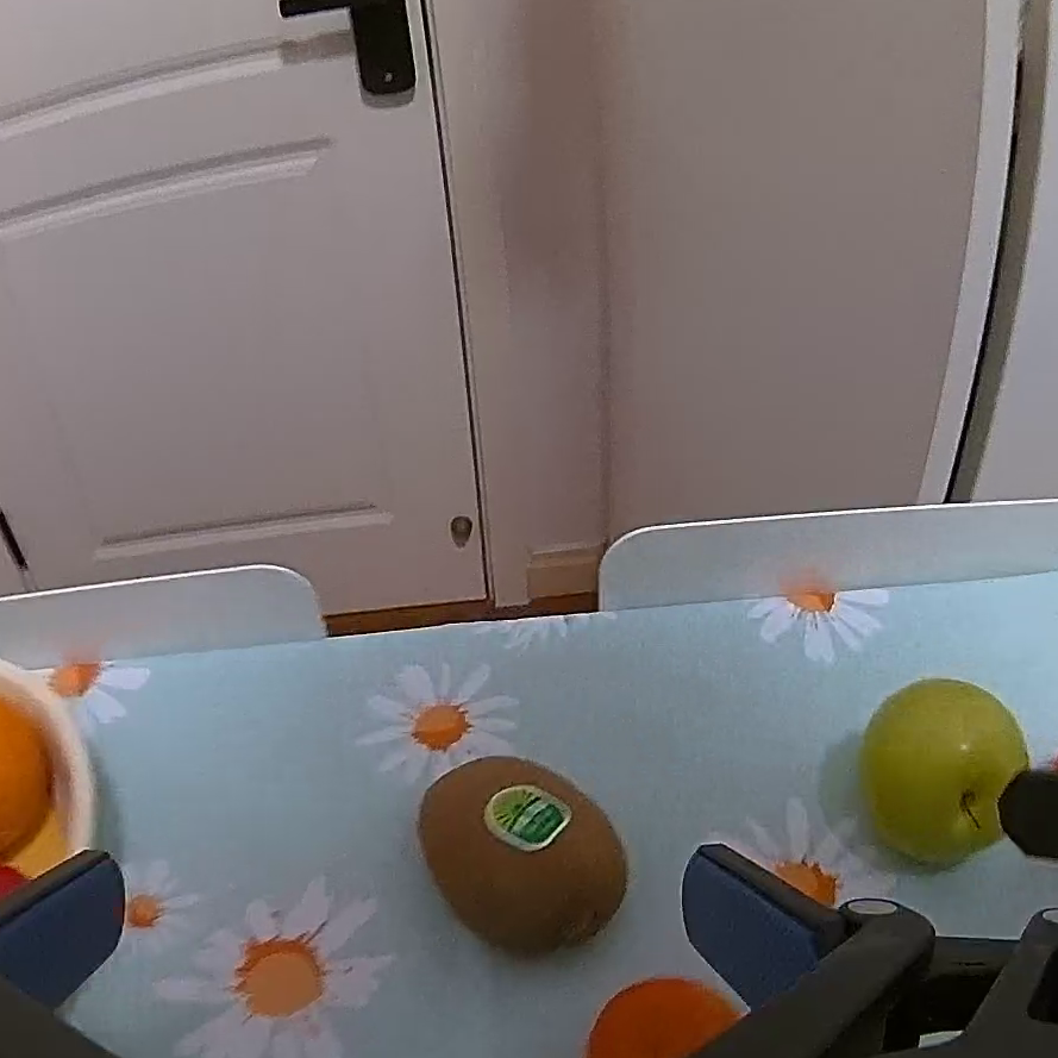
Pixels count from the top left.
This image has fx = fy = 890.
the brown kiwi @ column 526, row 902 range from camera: 22 cm.
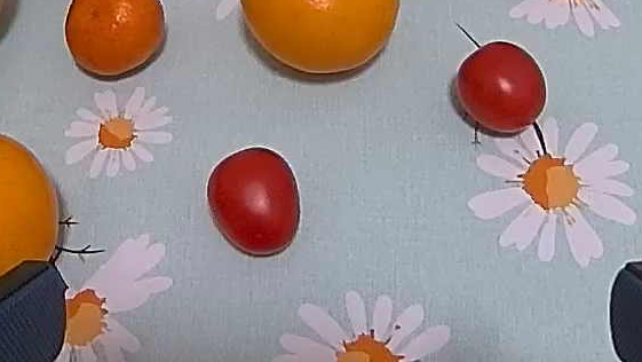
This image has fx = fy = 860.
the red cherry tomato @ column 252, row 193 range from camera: 28 cm.
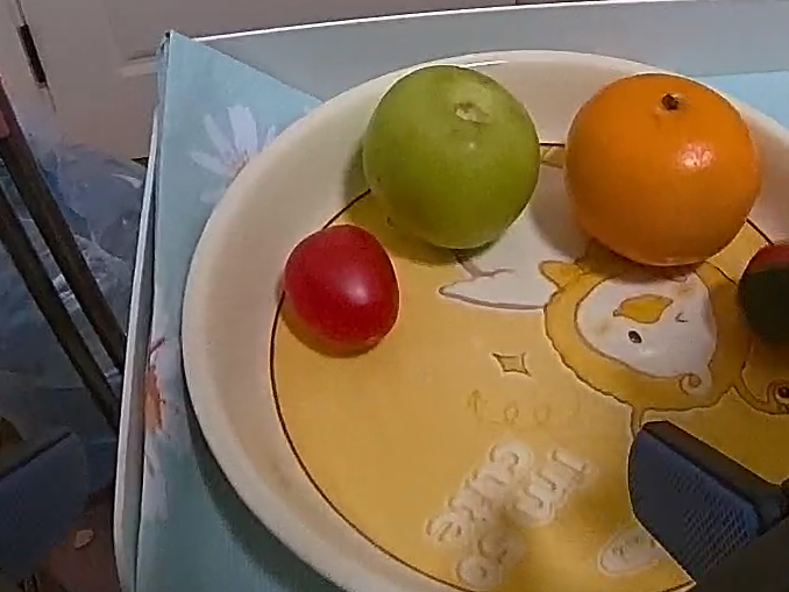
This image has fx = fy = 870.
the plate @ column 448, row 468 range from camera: 22 cm.
